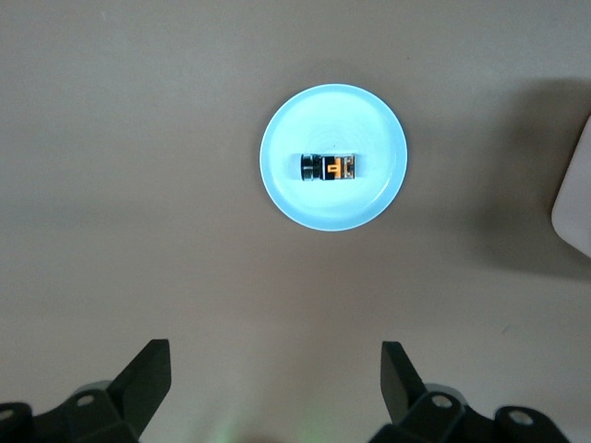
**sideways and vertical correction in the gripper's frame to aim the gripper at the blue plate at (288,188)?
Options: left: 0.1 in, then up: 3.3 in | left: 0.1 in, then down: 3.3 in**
left: 0.1 in, then up: 3.3 in

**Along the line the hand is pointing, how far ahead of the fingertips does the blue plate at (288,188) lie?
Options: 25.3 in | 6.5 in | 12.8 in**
12.8 in

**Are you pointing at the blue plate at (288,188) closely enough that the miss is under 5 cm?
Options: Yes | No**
No

